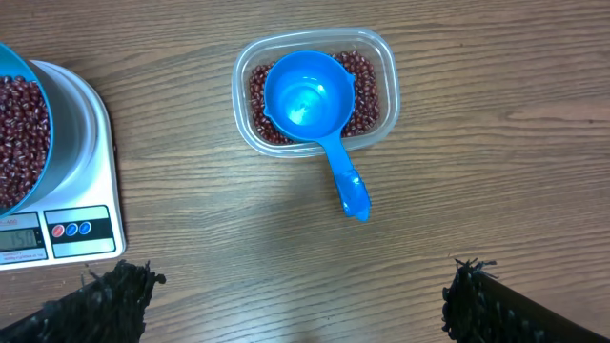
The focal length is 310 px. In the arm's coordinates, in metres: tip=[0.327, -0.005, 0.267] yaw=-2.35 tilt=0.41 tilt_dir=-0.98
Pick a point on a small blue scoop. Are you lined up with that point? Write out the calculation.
Small blue scoop: at (310, 96)
Spot straight below the gripper: (282, 192)
Gap right in the image ≈ 0.028 m
Gap up in the image ≈ 0.108 m
Image right, in the arm's axes = (cos(yaw), sin(yaw)) = (cos(-2.35), sin(-2.35)) = (-0.703, -0.711)
Image up, in the arm's axes = (-sin(yaw), cos(yaw)) = (0.711, -0.703)
Move = gap right * image right + gap up * image up = 0.028 * (-0.703, -0.711) + 0.108 * (0.711, -0.703) = (0.057, -0.096) m
Goal = tip + move = (0.327, -0.005) + (0.057, -0.096) = (0.384, -0.101) m
Length of the move = sqrt(0.057^2 + (-0.096)^2) = 0.112 m
Lined up (within 0.02 m)? 0.112 >= 0.02, so no
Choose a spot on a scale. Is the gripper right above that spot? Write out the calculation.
Scale: at (64, 230)
Spot straight below the gripper: (282, 192)
Gap right in the image ≈ -0.240 m
Gap up in the image ≈ -0.042 m
Image right, in the arm's axes = (cos(yaw), sin(yaw)) = (cos(-2.35), sin(-2.35)) = (-0.703, -0.711)
Image up, in the arm's axes = (-sin(yaw), cos(yaw)) = (0.711, -0.703)
Move = gap right * image right + gap up * image up = -0.240 * (-0.703, -0.711) + (-0.042) * (0.711, -0.703) = (0.139, 0.200) m
Goal = tip + move = (0.327, -0.005) + (0.139, 0.200) = (0.466, 0.195) m
Length of the move = sqrt(0.139^2 + 0.200^2) = 0.244 m
Lined up (within 0.02 m)? 0.244 >= 0.02, so no
